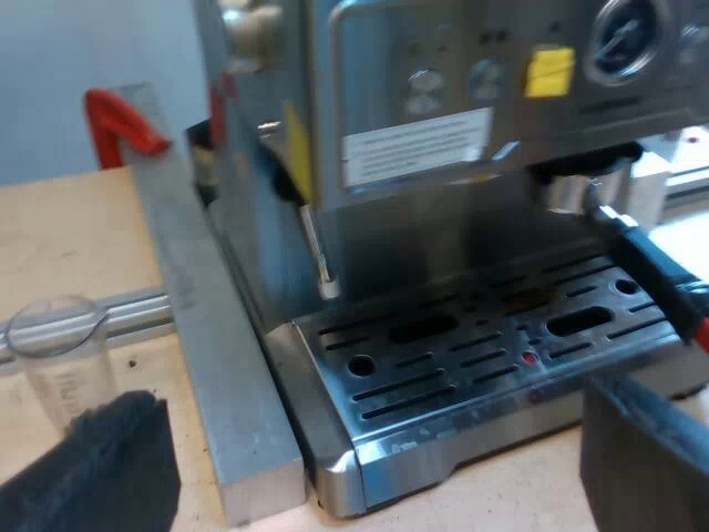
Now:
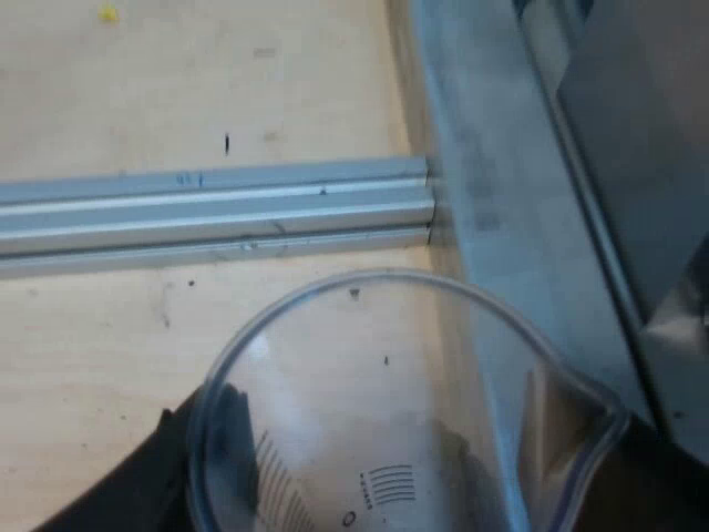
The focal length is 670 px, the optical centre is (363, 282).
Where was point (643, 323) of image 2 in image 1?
[264, 334]
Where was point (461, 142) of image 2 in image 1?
[174, 272]
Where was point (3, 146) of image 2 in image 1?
out of view
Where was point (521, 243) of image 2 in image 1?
[205, 312]
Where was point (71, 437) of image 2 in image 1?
out of view
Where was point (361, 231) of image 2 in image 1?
[132, 331]
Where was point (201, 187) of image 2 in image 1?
[32, 324]
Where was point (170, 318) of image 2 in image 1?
[21, 400]
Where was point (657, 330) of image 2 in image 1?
[270, 336]
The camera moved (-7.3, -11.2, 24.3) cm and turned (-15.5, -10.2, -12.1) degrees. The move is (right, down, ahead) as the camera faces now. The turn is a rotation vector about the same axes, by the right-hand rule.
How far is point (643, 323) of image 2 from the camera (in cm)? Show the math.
Same point in image 1: (264, 334)
Lens distortion: small
Corrected for the turn = (264, 334) rotated by (15.5, 10.2, 12.1) degrees = (394, 143)
Parallax in x = 394 − 643 = -249 px
Pixels from centre = 394 − 363 = 31 px
Depth = (focal length × move right − pixels from centre × move ahead) ÷ parallax = (670 × (-7.3) − 31 × 24.3) ÷ (-249) = (-4891 − 753.3) ÷ (-249) = -5644.3 ÷ (-249) = 22.7 cm
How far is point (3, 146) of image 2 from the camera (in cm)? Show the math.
Same point in image 1: out of view, so can't triangulate
Depth ≈ 32.9 cm
